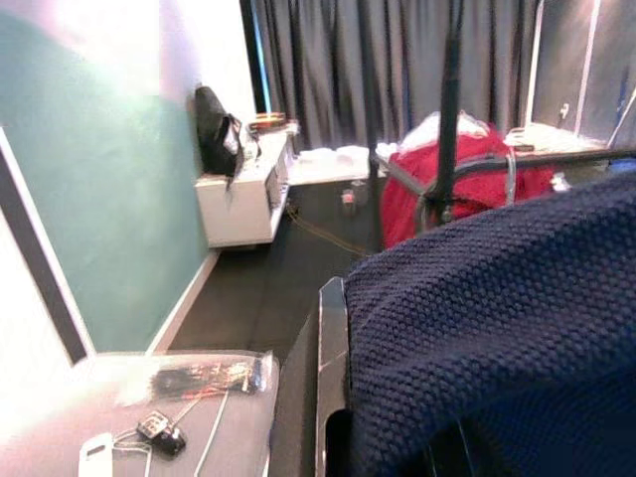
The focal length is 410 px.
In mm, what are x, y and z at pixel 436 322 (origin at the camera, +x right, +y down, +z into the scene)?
(19, 15, 65)

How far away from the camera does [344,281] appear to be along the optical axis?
0.295 feet

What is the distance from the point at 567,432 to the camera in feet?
0.26

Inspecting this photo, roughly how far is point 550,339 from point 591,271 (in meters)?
0.01

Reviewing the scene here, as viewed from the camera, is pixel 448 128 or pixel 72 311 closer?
pixel 448 128

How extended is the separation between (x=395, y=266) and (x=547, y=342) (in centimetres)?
3.0

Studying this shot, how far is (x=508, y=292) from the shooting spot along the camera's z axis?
6.3 centimetres

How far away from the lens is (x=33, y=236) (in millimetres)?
934

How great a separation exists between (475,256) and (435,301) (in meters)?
0.01

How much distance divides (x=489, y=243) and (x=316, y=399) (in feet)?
0.13

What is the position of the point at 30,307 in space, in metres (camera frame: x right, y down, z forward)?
(-0.673, 0.174, 0.921)

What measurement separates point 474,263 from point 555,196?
0.77 inches

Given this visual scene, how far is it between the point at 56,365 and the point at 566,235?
1183mm

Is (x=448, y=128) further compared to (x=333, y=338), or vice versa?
(x=448, y=128)

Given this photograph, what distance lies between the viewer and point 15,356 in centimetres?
88.4

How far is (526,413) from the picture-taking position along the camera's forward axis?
0.07 meters

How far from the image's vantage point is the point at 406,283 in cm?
7.3

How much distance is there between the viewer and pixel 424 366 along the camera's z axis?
6.0 centimetres

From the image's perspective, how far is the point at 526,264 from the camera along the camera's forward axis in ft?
0.21

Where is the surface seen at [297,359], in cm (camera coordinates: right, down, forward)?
(-0.4, 2.3, 7.3)

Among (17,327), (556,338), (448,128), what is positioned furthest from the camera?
(17,327)

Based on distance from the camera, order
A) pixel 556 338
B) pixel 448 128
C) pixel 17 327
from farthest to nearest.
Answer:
pixel 17 327
pixel 448 128
pixel 556 338
